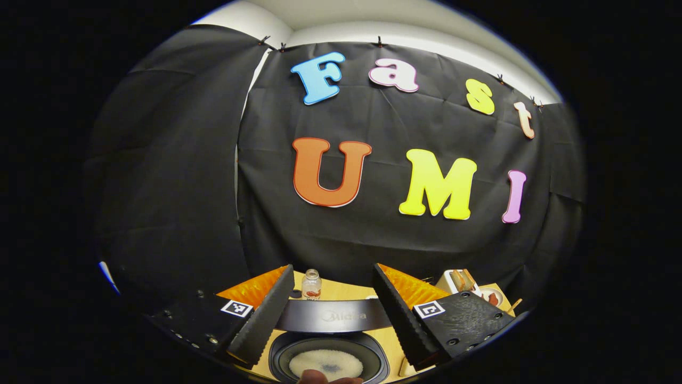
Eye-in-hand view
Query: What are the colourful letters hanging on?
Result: A black cloth curtain
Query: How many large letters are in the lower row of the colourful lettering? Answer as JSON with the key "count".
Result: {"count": 3}
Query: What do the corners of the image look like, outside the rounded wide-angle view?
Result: Completely black
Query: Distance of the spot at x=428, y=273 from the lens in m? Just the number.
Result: 0.631
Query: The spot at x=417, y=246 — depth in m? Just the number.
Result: 0.625
